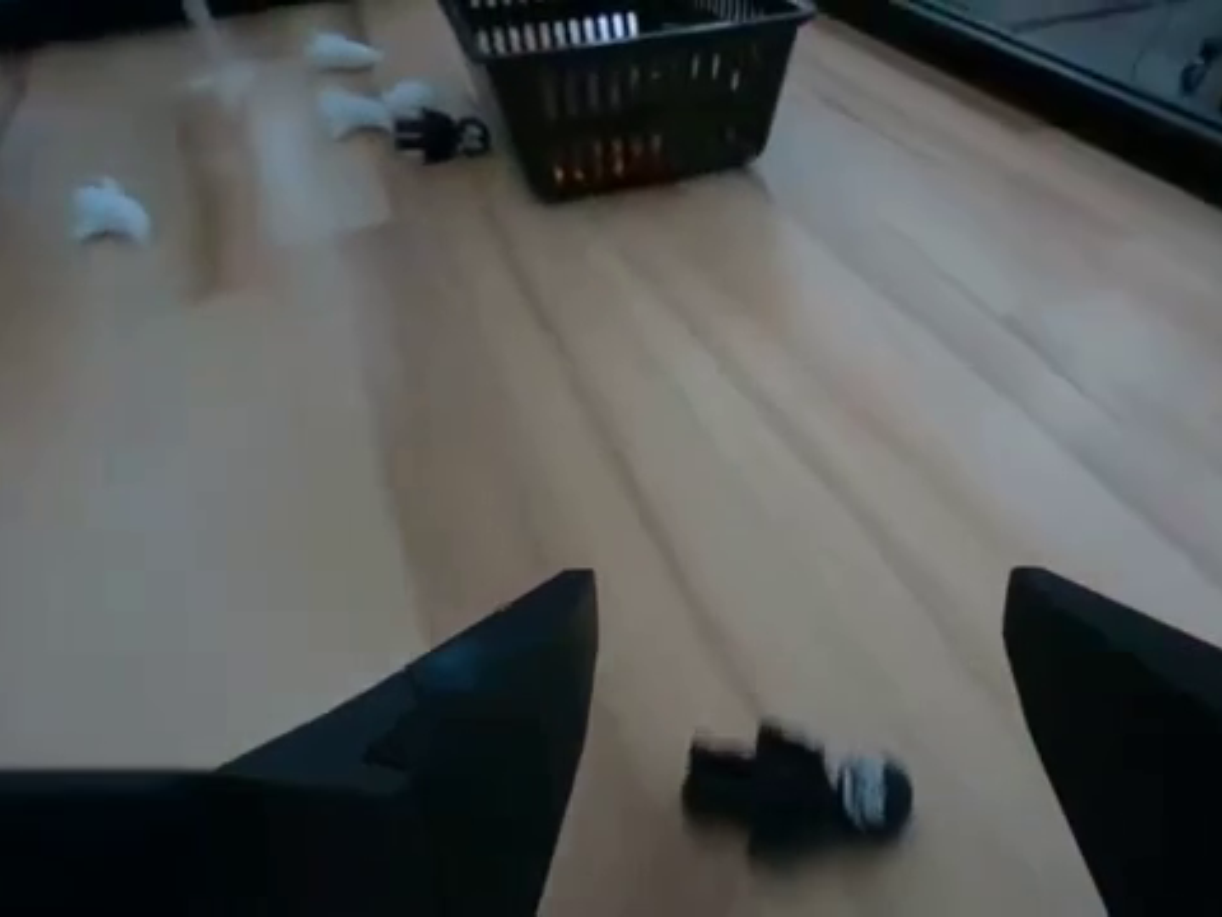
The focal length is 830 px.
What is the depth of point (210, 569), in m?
0.176
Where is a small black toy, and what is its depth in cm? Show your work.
Position in the image: (813, 803)
Opposite edges: (683, 790), (910, 790)
Size in pixels = 910 - 683 = 227 px
Physical size ~ 3.7 cm
Depth = focal length * physical size / size in pixels = 830 * 3.7 / 227 = 13.5 cm
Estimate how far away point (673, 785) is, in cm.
14.1
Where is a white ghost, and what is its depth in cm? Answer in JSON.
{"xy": [108, 215], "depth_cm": 28.9}
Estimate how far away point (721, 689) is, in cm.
15.6
